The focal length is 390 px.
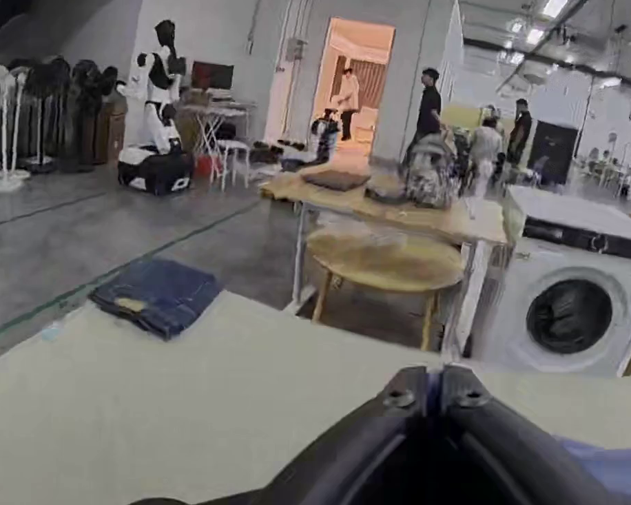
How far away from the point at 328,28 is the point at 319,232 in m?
5.213

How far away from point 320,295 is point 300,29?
550.1 centimetres

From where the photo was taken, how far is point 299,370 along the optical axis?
823 millimetres

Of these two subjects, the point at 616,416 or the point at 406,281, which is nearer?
the point at 616,416

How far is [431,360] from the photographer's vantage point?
90.0 cm

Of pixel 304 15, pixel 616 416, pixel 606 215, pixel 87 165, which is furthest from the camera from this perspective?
pixel 304 15

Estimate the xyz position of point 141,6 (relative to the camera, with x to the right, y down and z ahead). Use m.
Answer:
(-2.309, -2.768, 3.925)

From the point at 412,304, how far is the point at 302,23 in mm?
5389

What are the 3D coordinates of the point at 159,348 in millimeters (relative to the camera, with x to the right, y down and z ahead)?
(-339, 206, 806)

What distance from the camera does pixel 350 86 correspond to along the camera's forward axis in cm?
608.0

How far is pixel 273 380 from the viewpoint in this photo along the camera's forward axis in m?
0.782

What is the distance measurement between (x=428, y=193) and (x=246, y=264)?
4.652ft

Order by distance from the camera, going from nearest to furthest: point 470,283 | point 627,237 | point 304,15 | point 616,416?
1. point 616,416
2. point 627,237
3. point 470,283
4. point 304,15

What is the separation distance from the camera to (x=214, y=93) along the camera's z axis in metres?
5.162

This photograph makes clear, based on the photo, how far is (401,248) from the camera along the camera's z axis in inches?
75.92

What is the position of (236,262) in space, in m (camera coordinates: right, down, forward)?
(-0.518, 0.069, 2.577)

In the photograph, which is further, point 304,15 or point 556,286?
point 304,15

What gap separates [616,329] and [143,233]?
2.925 m

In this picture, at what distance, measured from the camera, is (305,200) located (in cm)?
148.7

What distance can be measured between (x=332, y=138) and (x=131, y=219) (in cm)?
191.0

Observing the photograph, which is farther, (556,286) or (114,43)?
(114,43)

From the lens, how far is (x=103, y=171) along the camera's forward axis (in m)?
4.018

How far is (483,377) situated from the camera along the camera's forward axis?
0.834 m
